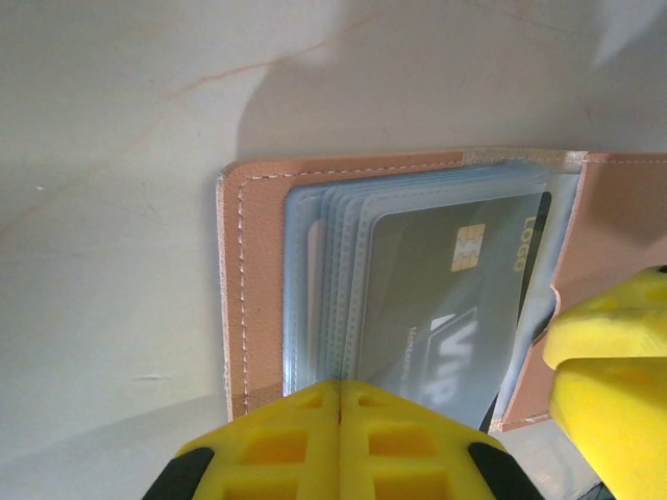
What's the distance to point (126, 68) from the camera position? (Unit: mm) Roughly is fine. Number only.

60

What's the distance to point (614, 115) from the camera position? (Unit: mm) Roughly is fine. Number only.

129

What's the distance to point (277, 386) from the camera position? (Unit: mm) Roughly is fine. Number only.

93

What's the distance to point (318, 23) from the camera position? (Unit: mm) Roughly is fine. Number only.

72

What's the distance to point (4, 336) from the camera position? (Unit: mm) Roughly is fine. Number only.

66

